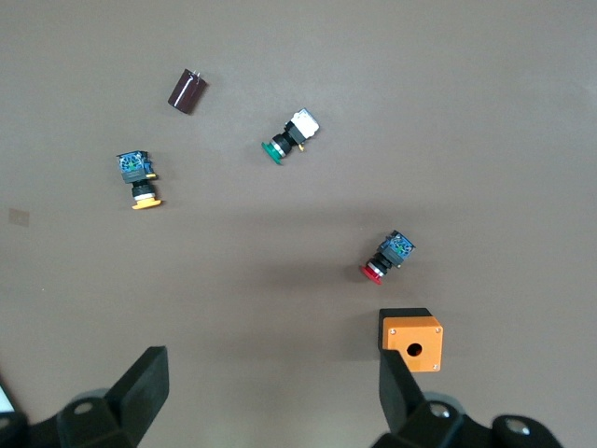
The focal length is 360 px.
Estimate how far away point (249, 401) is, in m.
0.598
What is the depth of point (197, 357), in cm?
58.1
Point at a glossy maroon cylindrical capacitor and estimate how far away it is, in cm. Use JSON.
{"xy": [185, 95], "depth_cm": 47.4}
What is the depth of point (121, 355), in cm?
58.1
